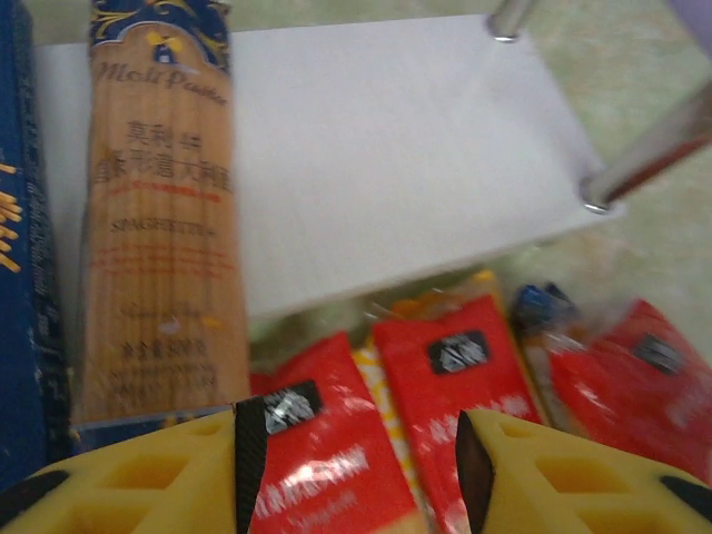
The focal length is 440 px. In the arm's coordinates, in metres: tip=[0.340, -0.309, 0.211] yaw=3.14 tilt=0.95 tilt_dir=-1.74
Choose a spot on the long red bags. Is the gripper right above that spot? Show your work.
Long red bags: pixel (322, 457)
Going straight down, the gripper lands at: (299, 436)
Offset right in the image ≈ 0.012 m
Offset up in the image ≈ -0.010 m
Image right, in the arm's axes = (cos(yaw), sin(yaw)) = (cos(3.14), sin(3.14)) = (-1.000, 0.002)
Image up, in the arm's axes = (-sin(yaw), cos(yaw)) = (-0.002, -1.000)
Move = offset right × image right + offset up × image up = 0.012 × (-1.000, 0.002) + (-0.010) × (-0.002, -1.000) = (-0.012, 0.010) m
New position = tip + move = (0.340, -0.309) + (-0.012, 0.010) = (0.328, -0.299) m
Distance to move = √((-0.012)² + 0.010²) = 0.016 m
Lined up (within 0.02 m)? 0.016 < 0.02, so yes
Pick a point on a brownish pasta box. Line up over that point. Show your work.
Brownish pasta box: pixel (162, 223)
Going straight down, the gripper lands at: (299, 436)
Offset right in the image ≈ -0.075 m
Offset up in the image ≈ 0.091 m
Image right, in the arm's axes = (cos(yaw), sin(yaw)) = (cos(3.14), sin(3.14)) = (-1.000, 0.002)
Image up, in the arm's axes = (-sin(yaw), cos(yaw)) = (-0.002, -1.000)
Move = offset right × image right + offset up × image up = -0.075 × (-1.000, 0.002) + 0.091 × (-0.002, -1.000) = (0.075, -0.091) m
New position = tip + move = (0.340, -0.309) + (0.075, -0.091) = (0.415, -0.400) m
Distance to move = √(0.075² + (-0.091)²) = 0.118 m
Lined up before moving (within 0.02 m)? 0.118 ≥ 0.02, so no
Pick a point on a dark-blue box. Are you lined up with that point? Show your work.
Dark-blue box: pixel (21, 277)
Going straight down, the gripper lands at: (299, 436)
Offset right in the image ≈ -0.125 m
Offset up in the image ≈ 0.056 m
Image right, in the arm's axes = (cos(yaw), sin(yaw)) = (cos(3.14), sin(3.14)) = (-1.000, 0.002)
Image up, in the arm's axes = (-sin(yaw), cos(yaw)) = (-0.002, -1.000)
Move = offset right × image right + offset up × image up = -0.125 × (-1.000, 0.002) + 0.056 × (-0.002, -1.000) = (0.125, -0.056) m
New position = tip + move = (0.340, -0.309) + (0.125, -0.056) = (0.465, -0.365) m
Distance to move = √(0.125² + (-0.056)²) = 0.137 m
Lined up (within 0.02 m)? 0.137 ≥ 0.02, so no
